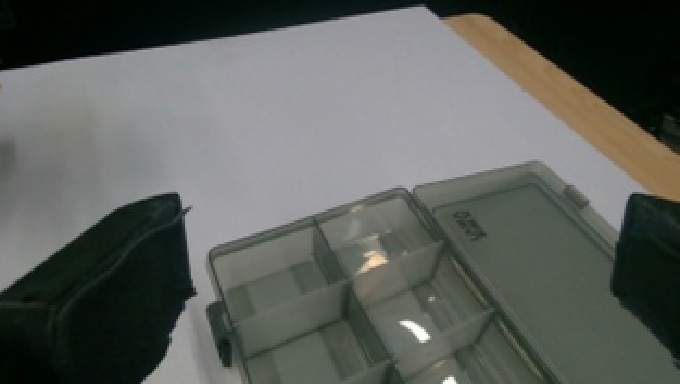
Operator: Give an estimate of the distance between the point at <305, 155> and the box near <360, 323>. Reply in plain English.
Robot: 16.6 centimetres or so.
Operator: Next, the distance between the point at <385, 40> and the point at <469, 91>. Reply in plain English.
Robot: It comes to 12.4 centimetres.
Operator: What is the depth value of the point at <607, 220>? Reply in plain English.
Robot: It's 32.3 centimetres away.
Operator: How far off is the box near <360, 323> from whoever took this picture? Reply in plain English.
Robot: 24.5 centimetres from the camera.
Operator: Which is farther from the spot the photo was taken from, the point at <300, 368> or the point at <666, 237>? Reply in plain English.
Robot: The point at <300, 368> is further.
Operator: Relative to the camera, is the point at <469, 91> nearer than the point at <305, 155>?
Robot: nope
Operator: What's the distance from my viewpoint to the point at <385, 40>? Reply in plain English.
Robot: It's about 50.7 centimetres away.
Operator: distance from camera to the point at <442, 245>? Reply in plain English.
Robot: About 26.5 centimetres.
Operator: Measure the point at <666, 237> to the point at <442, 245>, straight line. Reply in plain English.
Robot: That's roughly 19.6 centimetres.
